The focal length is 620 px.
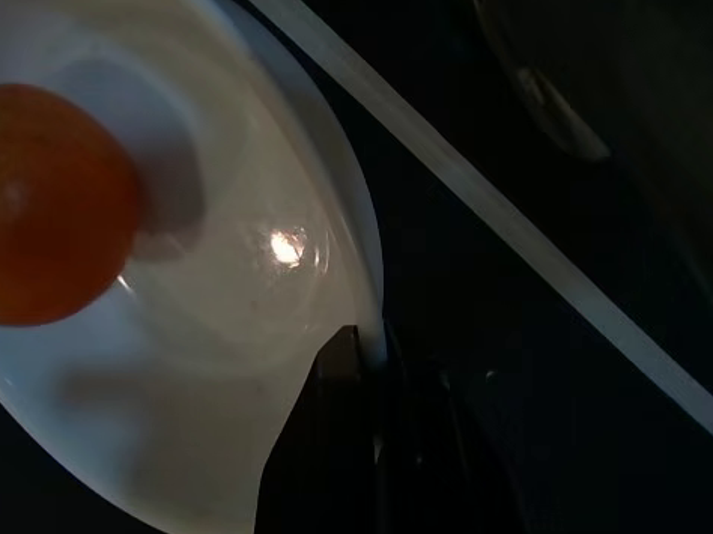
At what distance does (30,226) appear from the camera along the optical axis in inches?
5.18

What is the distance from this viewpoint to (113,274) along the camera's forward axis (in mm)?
149

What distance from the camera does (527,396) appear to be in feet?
1.25

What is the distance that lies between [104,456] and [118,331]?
0.111 feet

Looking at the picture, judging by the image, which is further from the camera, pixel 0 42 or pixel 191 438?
pixel 191 438

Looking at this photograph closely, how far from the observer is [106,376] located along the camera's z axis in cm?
16.8

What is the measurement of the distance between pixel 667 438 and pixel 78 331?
0.35m

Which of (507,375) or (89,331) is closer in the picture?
(89,331)

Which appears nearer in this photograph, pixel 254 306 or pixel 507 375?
pixel 254 306

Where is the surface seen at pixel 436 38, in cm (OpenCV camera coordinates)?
(4.0, -11.4, 30.7)

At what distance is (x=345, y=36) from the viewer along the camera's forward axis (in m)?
0.32

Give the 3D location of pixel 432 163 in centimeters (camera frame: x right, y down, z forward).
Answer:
(4.1, -5.6, 33.4)

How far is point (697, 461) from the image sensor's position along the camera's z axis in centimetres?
38.1

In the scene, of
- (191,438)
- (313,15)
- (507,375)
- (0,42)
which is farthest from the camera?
(507,375)

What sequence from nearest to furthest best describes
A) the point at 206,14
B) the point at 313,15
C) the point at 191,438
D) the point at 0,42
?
1. the point at 206,14
2. the point at 0,42
3. the point at 191,438
4. the point at 313,15

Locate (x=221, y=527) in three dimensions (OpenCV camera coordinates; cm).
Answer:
(-3.2, 6.2, 14.4)

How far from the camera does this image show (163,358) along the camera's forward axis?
168mm

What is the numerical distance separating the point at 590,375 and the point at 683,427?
0.07 metres

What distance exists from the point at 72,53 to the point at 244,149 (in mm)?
46

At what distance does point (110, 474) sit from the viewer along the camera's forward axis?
6.16 inches

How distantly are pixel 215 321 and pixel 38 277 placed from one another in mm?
45

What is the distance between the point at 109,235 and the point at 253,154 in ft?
0.14

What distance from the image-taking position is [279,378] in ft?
0.50
